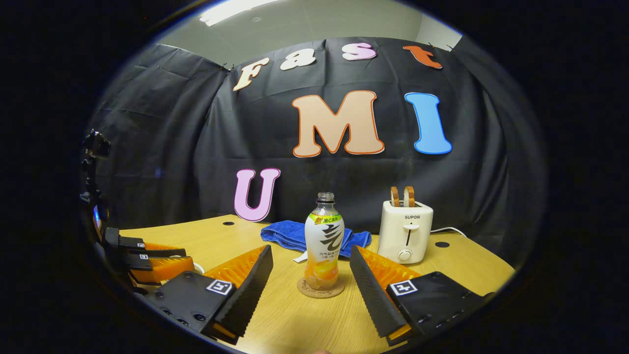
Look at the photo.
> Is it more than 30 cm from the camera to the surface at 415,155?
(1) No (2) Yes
(2) Yes
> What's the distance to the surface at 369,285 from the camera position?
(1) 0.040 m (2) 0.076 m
(2) 0.076 m
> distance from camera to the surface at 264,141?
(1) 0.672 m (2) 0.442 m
(1) 0.672 m
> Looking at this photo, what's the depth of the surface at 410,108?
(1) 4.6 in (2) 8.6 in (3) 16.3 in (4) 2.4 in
(3) 16.3 in
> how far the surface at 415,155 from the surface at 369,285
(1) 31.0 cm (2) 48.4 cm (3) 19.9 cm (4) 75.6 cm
(2) 48.4 cm
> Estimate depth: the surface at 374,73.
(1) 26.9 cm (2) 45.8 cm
(2) 45.8 cm
